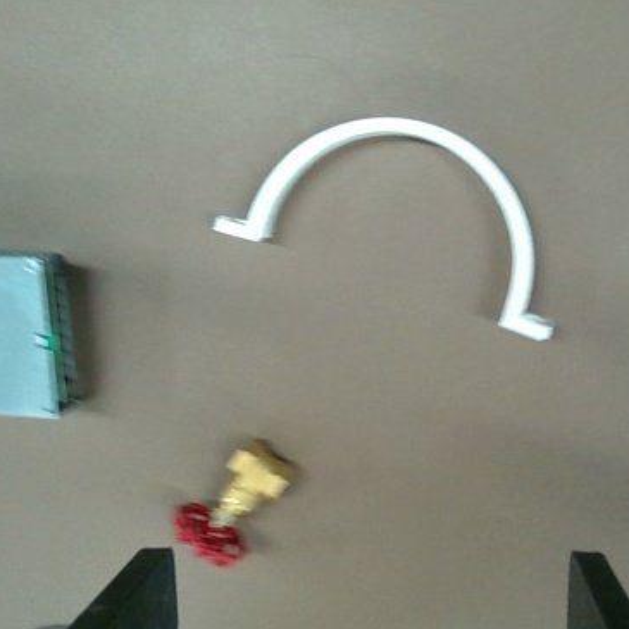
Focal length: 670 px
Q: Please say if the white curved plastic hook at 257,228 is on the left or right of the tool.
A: left
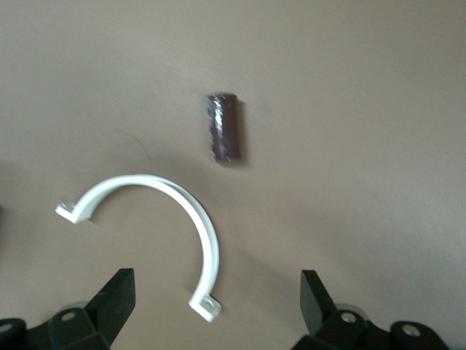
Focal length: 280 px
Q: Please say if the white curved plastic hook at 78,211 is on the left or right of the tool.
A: left
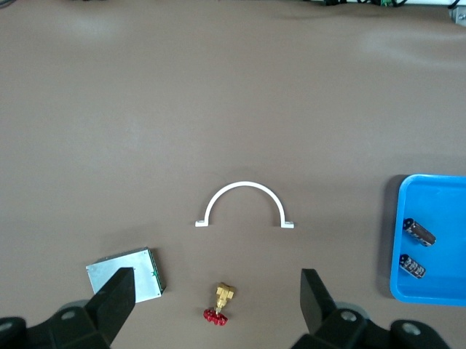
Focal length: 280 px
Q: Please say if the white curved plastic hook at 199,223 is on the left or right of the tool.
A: left
